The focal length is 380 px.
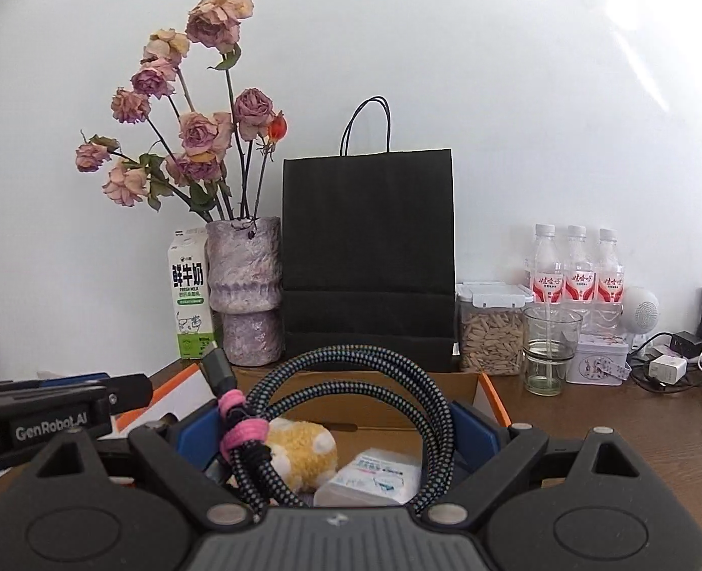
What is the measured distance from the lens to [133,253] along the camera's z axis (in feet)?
2.475

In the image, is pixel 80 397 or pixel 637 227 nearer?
pixel 80 397

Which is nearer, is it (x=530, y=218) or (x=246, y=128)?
(x=246, y=128)

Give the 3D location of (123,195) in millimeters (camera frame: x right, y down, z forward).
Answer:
(-339, -142, 481)

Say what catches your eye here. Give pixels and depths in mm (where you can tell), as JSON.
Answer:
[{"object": "glass", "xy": [550, 349]}, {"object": "plush toy", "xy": [302, 450], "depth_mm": 279}, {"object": "coiled braided cable", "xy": [353, 394]}, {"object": "box", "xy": [388, 430], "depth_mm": 400}, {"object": "clear plastic case", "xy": [373, 473]}]

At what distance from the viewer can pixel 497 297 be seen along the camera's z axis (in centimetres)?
51.0

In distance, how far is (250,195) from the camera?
1.982ft

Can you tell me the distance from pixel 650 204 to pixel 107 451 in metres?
0.794

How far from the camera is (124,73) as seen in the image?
0.685m

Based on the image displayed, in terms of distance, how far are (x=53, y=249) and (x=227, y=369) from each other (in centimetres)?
105.2

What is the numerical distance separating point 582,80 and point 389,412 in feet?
2.162

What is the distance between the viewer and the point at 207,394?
0.410m

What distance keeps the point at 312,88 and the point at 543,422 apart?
644 millimetres

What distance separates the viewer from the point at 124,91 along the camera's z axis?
1.543 feet

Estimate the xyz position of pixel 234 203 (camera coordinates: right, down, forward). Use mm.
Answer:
(-184, -133, 571)

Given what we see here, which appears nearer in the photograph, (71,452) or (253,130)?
(71,452)

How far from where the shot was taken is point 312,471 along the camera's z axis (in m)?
0.273

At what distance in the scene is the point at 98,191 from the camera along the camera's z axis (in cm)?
75.1
